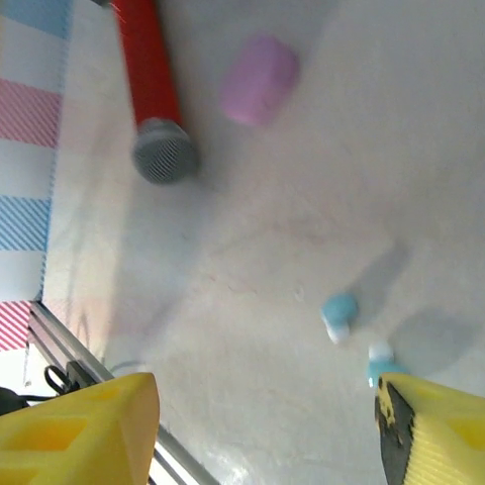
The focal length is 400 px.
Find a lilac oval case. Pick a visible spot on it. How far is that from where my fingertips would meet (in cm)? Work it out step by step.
Where the fingertips would meet: at (266, 393), depth ≈ 9.3 cm
Lilac oval case: at (260, 80), depth ≈ 24.7 cm
Ahead = object depth - fingertip depth = 24.7 - 9.3 = 15.4 cm
Right of the fingertips ≈ -0.1 cm
Down from the fingertips ≈ -13.7 cm
Distance = √(ahead² + right² + down²) = √(15.4² + (-0.1)² + (-13.7)²) = 20.6 cm
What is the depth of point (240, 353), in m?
0.289
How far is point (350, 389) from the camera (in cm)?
22.2
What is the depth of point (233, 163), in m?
0.302
